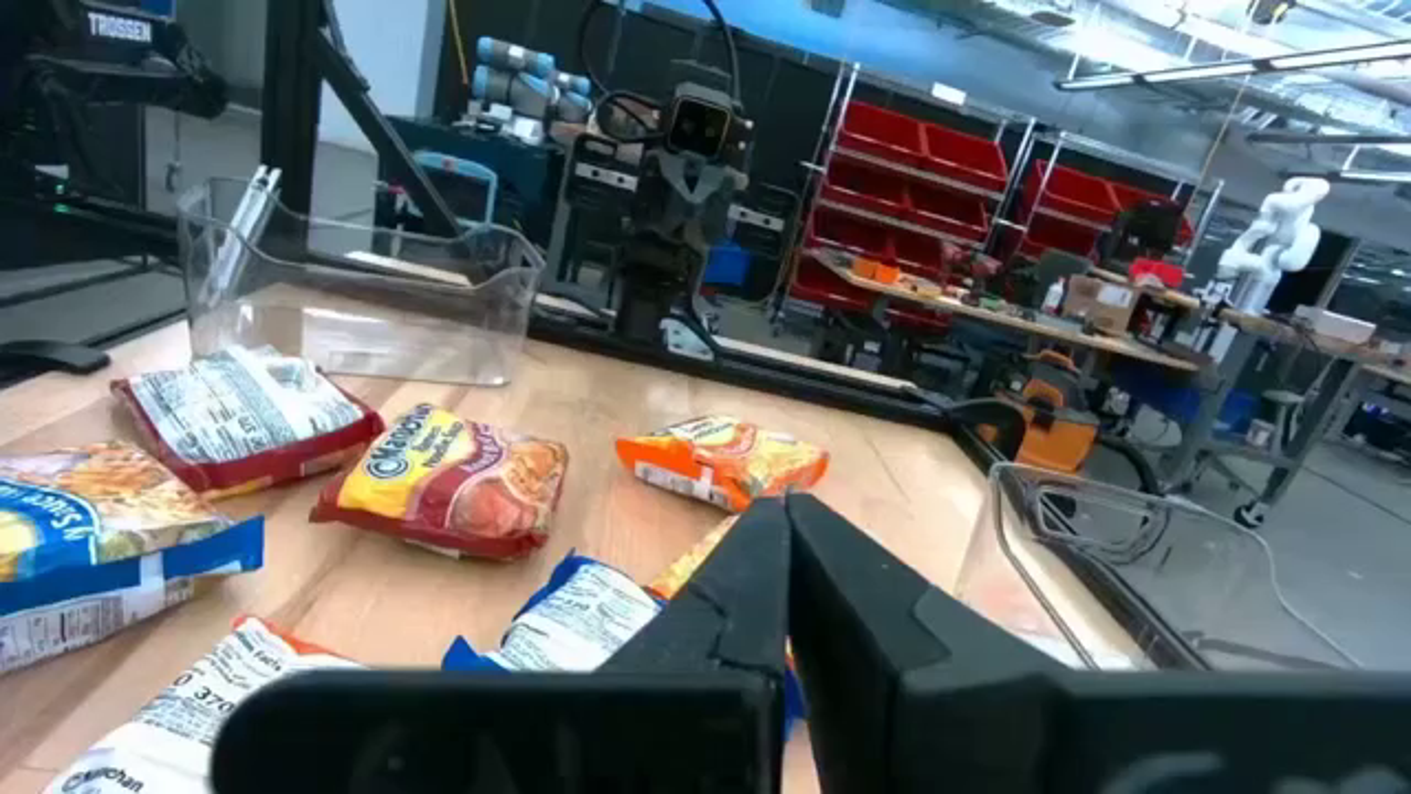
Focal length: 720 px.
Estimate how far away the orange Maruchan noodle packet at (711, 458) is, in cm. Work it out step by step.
Real size ≈ 12.6 cm
Endpoints: (642, 437), (807, 487)
Size in the image = √((807 − 642)² + (487 − 437)²) = 172 px
Depth = focal length × real size / size in the image = 720 × 12.6 / 172 = 52.7 cm
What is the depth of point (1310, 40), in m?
4.28
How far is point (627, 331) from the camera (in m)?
0.75
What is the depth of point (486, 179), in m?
2.54
